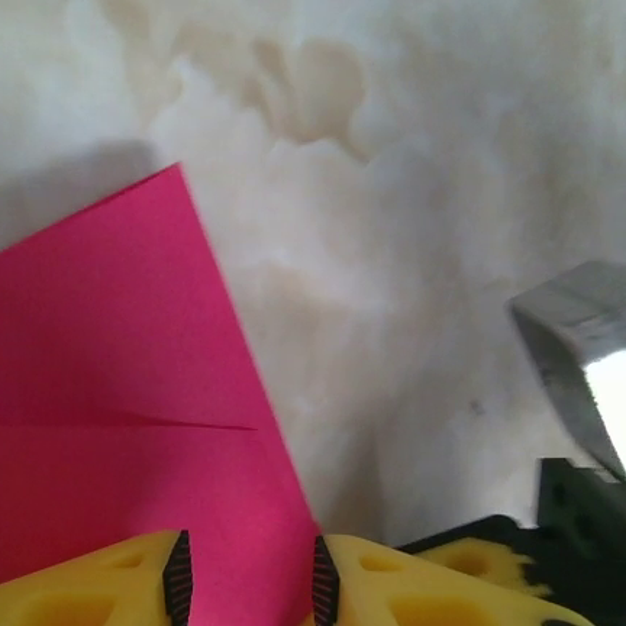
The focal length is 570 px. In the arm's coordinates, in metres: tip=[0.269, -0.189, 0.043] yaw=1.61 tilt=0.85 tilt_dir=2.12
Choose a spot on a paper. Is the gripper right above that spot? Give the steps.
Paper: at (70, 435)
Where the gripper would land: (155, 516)
Gap right in the image ~ -0.019 m
Gap up in the image ~ 0.019 m
Image right, in the arm's axes = (cos(yaw), sin(yaw)) = (cos(1.61), sin(1.61)) = (-0.039, 0.999)
Image up, in the arm's axes = (-sin(yaw), cos(yaw)) = (-0.999, -0.039)
Move = gap right * image right + gap up * image up = -0.019 * (-0.039, 0.999) + 0.019 * (-0.999, -0.039) = (-0.018, -0.020) m
Goal = tip + move = (0.269, -0.189) + (-0.018, -0.020) = (0.251, -0.209) m
Distance to move = sqrt((-0.018)**2 + (-0.020)**2) = 0.027 m
Lined up (within 0.02 m)? 0.027 >= 0.02, so no
